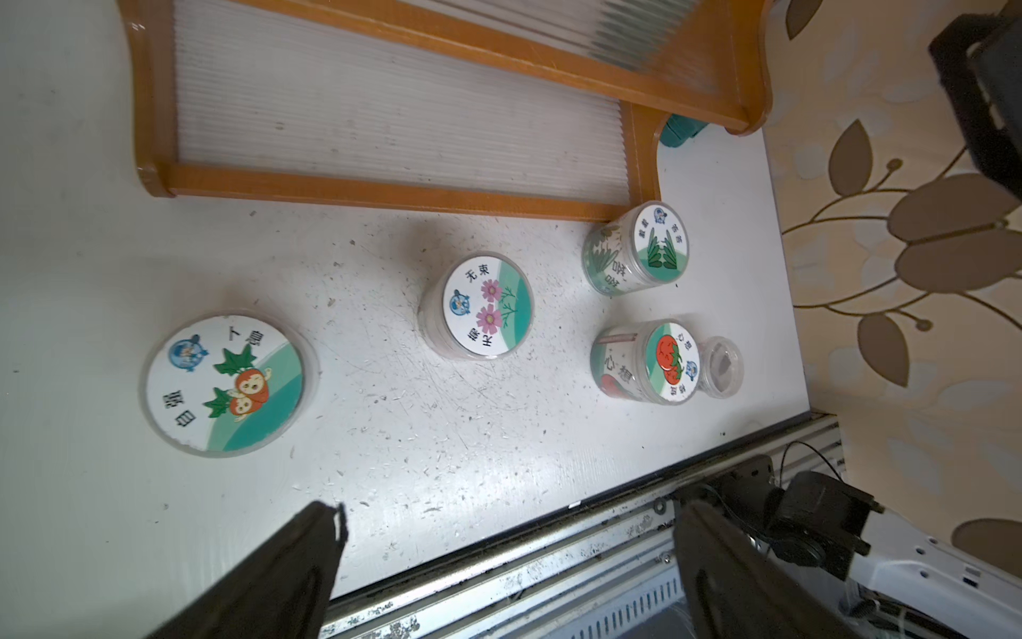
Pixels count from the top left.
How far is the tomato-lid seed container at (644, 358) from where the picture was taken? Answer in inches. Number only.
13.6

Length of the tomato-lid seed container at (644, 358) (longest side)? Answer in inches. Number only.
4.3

